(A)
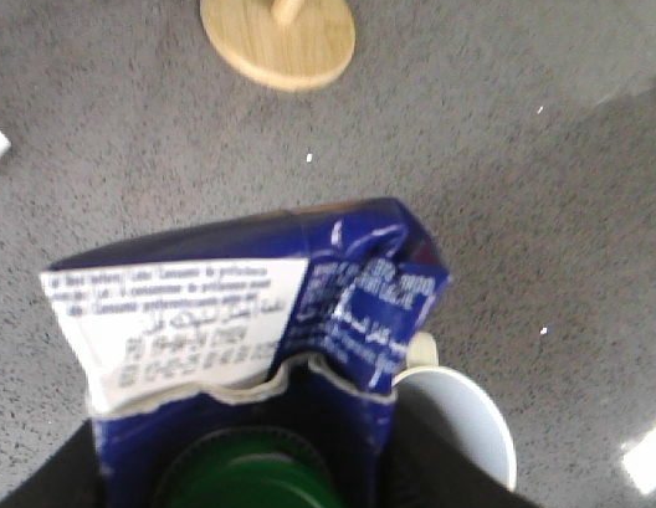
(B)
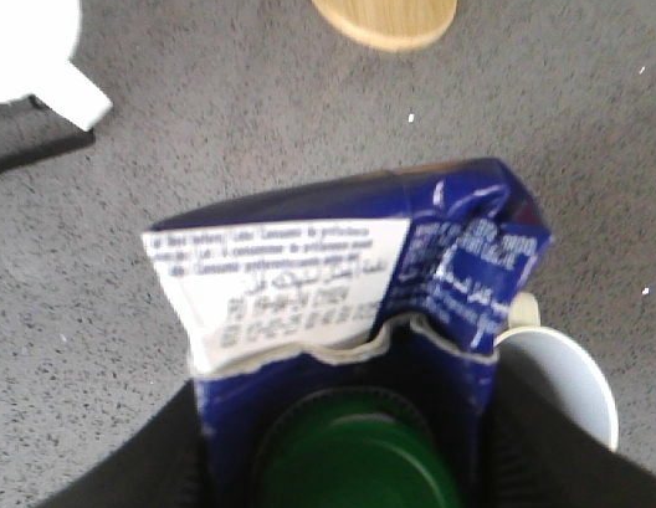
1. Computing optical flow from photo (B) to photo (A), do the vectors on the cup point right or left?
Left
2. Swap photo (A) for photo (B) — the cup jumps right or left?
Right
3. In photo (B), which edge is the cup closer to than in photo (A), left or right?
Right
